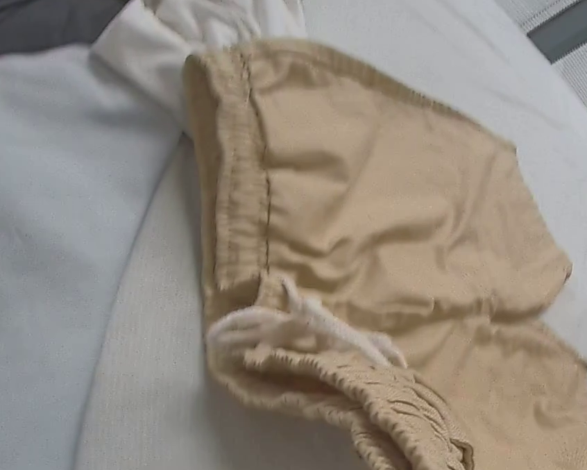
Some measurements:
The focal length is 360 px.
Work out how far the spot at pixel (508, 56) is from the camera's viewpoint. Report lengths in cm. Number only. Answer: 72.5
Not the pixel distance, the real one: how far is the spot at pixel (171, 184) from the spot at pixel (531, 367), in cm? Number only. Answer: 35.3
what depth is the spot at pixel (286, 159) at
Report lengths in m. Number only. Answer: 0.219
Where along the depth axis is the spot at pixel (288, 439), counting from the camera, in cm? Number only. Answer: 18.2
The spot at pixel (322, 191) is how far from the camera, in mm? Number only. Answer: 232
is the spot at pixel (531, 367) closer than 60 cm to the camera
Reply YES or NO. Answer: YES
